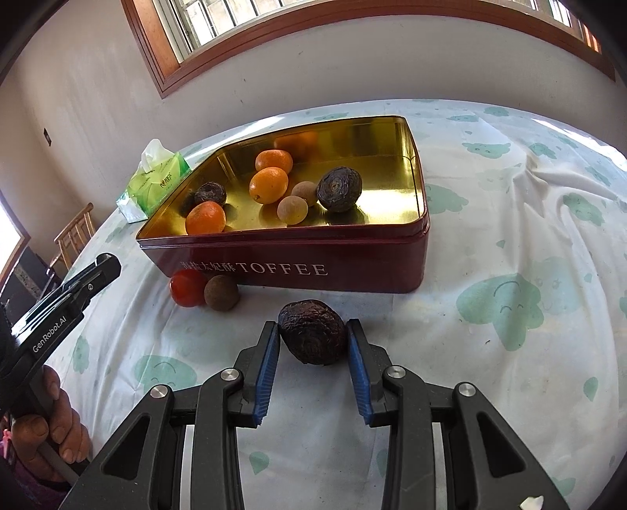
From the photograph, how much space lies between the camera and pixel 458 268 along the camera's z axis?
0.132 m

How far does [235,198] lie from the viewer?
0.264 meters

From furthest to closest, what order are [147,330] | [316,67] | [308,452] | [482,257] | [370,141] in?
[316,67], [370,141], [147,330], [482,257], [308,452]

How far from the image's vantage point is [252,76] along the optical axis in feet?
1.704

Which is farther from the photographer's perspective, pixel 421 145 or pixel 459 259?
pixel 421 145

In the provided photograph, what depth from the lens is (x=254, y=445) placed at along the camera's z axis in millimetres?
98

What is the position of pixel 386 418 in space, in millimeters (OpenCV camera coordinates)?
(24, 48, 64)

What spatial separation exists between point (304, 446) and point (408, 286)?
0.336 ft

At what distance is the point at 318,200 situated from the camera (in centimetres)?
20.6

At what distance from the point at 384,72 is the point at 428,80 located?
111mm

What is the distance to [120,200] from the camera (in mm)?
319

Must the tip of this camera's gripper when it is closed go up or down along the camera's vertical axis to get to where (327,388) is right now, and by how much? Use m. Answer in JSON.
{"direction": "down", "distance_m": 0.024}

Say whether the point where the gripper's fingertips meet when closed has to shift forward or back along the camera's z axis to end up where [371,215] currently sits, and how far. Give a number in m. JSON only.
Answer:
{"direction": "forward", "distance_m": 0.055}

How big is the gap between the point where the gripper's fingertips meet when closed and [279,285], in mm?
45

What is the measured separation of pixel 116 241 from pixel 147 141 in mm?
808

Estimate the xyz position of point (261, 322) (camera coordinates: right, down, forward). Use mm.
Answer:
(-32, 35, 148)

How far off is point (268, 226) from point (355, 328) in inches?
5.27

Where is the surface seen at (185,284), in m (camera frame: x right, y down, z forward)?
(-0.092, 0.012, 0.158)

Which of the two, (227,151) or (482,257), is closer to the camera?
(482,257)

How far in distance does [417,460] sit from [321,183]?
0.192 meters

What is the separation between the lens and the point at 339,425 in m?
0.096

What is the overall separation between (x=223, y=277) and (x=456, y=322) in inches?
5.72

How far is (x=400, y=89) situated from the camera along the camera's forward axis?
0.449 m

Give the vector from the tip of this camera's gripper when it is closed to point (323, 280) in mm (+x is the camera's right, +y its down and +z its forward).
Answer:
(5, -29, 13)

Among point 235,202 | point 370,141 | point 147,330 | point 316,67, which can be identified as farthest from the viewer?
point 316,67

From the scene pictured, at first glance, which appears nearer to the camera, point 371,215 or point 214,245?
point 214,245

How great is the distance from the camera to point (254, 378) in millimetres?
76
